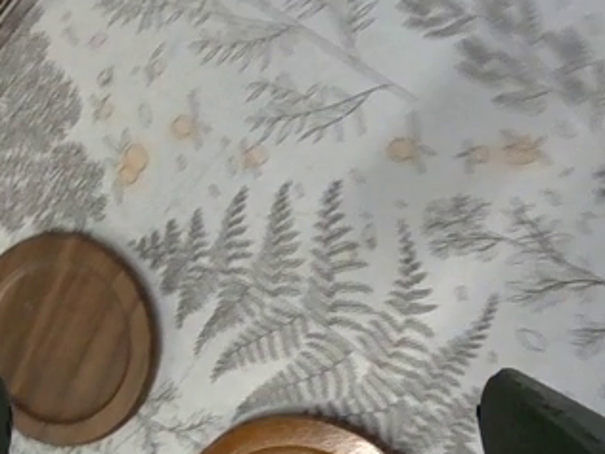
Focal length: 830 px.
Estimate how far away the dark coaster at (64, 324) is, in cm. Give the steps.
Actual size ≈ 8.9 cm
Edge pixels: (7, 251), (124, 422)
Size in the image = √((124 − 7)² + (422 − 251)²) = 207 px
Distance = focal length × actual size ÷ size in the image = 830 × 8.9 ÷ 207 = 35.7 cm
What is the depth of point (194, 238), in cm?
33.5
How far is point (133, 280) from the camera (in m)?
0.336
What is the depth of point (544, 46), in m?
0.291
